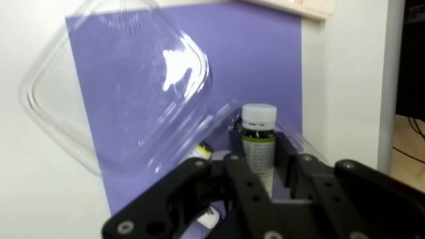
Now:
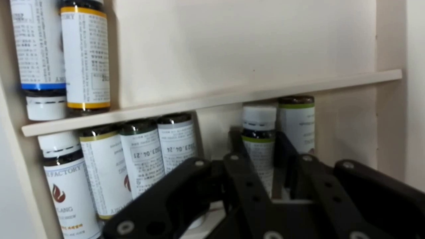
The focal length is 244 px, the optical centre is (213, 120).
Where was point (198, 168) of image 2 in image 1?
on the gripper
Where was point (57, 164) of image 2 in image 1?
out of view
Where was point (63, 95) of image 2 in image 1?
out of view
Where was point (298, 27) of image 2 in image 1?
out of view
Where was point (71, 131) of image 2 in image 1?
out of view
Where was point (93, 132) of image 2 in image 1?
out of view
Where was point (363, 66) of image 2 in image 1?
out of view
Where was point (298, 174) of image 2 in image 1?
on the gripper
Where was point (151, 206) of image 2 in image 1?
on the gripper
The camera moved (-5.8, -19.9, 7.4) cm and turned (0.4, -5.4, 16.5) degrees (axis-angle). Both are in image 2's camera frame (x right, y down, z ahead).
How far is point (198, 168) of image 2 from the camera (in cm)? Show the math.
In image 1: it moves with the camera, so can't triangulate
Depth by eye ≈ 11.5 cm
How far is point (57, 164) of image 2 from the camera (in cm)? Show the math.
In image 1: out of view, so can't triangulate
Depth by eye ≈ 14.9 cm
